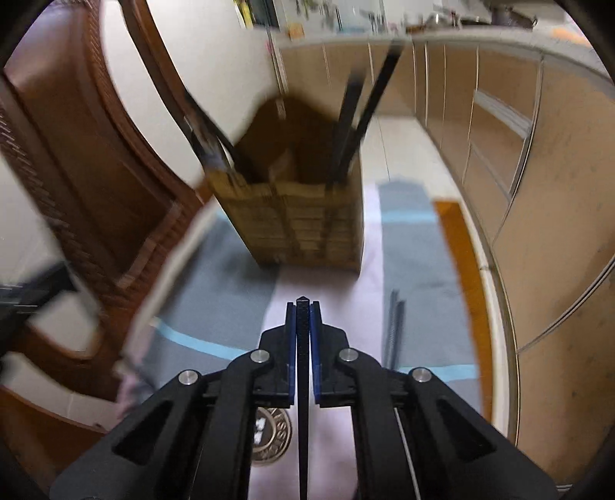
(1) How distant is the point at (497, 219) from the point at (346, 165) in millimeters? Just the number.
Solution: 762
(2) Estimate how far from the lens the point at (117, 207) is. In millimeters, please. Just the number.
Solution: 210
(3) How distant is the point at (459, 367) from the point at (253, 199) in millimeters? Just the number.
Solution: 263
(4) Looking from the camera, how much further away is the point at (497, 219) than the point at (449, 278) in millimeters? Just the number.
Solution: 368
